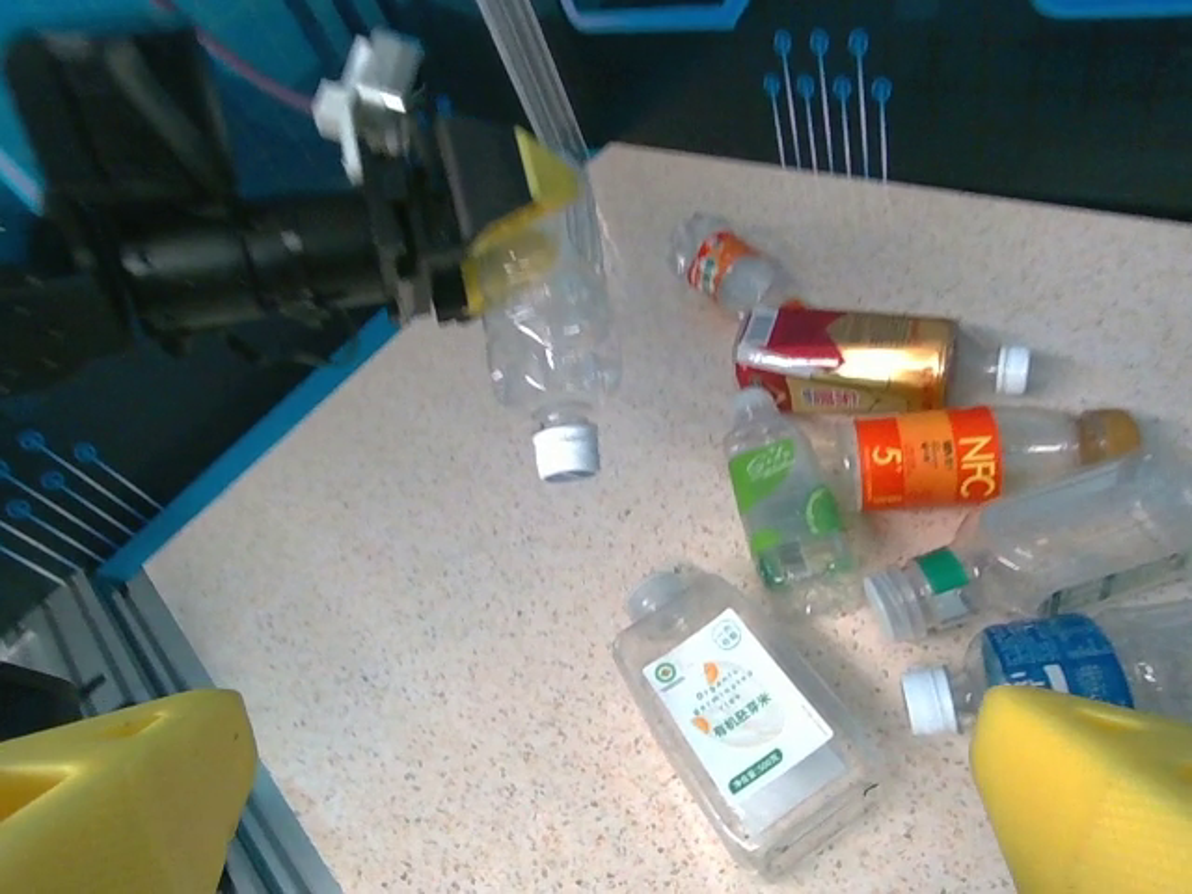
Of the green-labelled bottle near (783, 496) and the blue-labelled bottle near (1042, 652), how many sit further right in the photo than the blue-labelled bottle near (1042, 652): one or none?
None.
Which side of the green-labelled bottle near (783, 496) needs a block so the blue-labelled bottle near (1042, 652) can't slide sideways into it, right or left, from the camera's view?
Right.
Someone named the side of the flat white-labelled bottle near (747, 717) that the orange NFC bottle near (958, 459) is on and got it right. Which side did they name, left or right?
Right.
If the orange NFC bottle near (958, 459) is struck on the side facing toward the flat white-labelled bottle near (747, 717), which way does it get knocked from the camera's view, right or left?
Right.
